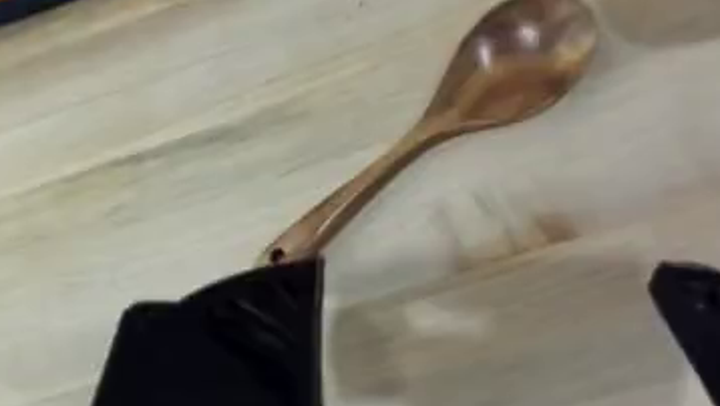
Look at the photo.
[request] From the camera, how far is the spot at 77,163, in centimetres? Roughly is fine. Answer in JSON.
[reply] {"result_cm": 49}
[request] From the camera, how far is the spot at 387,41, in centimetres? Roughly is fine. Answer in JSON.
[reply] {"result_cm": 47}
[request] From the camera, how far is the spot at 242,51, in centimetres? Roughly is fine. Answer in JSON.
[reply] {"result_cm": 49}
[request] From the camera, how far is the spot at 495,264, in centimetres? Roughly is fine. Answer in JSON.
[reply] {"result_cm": 44}
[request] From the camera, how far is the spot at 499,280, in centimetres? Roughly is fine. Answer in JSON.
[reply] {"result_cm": 44}
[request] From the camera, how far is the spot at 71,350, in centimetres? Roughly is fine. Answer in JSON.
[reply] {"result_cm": 47}
